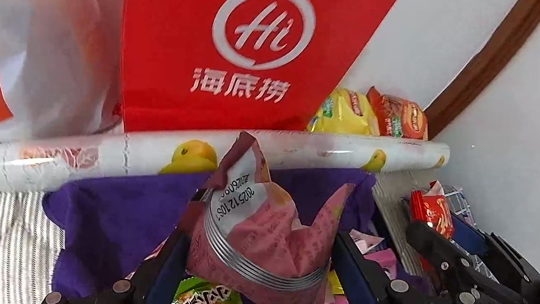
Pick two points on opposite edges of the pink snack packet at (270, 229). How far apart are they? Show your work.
Actual size ≈ 5.5 cm
Edges: (203, 196), (329, 259)
Apparent size = √((329 − 203)² + (259 − 196)²) = 141 px
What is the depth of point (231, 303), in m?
0.17
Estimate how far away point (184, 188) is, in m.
0.22
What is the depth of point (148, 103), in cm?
22.1
